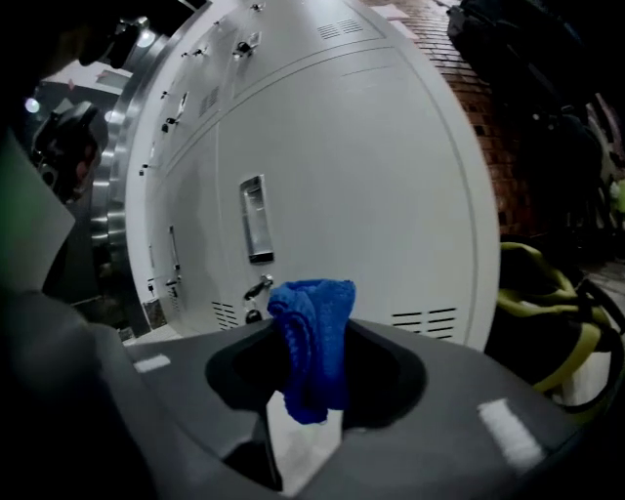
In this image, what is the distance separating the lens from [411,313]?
11.8 centimetres

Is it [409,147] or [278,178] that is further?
[278,178]

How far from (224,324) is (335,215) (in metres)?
0.273

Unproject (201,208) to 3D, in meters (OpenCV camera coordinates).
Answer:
(-0.192, -0.067, 0.214)

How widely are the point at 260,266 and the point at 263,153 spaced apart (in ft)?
0.455

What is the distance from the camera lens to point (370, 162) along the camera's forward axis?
11.7 centimetres

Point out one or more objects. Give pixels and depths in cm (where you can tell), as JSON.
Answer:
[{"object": "blue cloth", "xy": [313, 336], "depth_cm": 8.0}, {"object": "latch", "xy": [259, 288], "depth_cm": 15.6}, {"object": "yellow-green bag", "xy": [553, 292]}, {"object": "recessed metal handle", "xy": [253, 220], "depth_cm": 17.2}]

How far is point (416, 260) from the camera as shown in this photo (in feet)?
0.370

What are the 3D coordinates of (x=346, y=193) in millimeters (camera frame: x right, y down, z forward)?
(30, -49, 129)

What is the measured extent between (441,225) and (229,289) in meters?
0.274

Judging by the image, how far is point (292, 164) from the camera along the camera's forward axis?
14.5 centimetres

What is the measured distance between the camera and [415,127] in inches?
3.80

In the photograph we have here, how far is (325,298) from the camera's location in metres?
0.088

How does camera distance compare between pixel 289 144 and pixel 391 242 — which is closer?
pixel 391 242

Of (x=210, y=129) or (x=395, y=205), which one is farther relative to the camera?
(x=210, y=129)

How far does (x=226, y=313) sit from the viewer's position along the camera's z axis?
0.730 ft

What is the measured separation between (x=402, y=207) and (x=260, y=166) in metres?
0.162

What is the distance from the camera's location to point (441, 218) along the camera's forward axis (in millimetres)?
101
